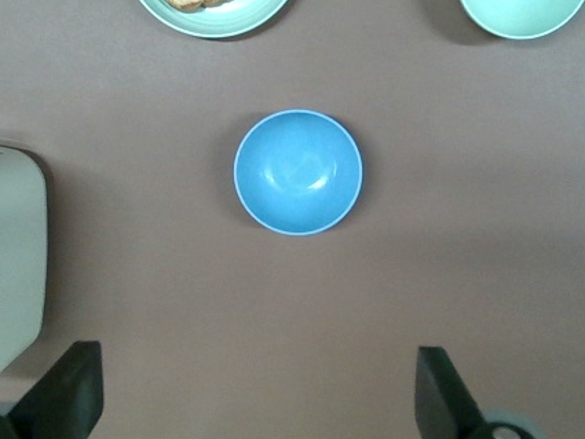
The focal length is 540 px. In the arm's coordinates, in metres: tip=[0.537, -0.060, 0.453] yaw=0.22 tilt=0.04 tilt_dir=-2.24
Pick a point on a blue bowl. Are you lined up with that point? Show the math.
Blue bowl: at (296, 161)
Where the gripper would land: (298, 182)
Gap right in the picture ≈ -0.002 m
Gap up in the picture ≈ 0.024 m
Picture right, in the arm's axes = (cos(yaw), sin(yaw)) = (cos(0.22), sin(0.22)) = (0.976, 0.218)
Picture up, in the arm's axes = (-sin(yaw), cos(yaw)) = (-0.218, 0.976)
Move = gap right × picture right + gap up × picture up = -0.002 × (0.976, 0.218) + 0.024 × (-0.218, 0.976) = (-0.007, 0.023) m
Target = tip + move = (0.537, -0.060) + (-0.007, 0.023) = (0.530, -0.037) m
Distance to move = √((-0.007)² + 0.023²) = 0.024 m
Lined up (within 0.02 m)? 0.024 ≥ 0.02, so no
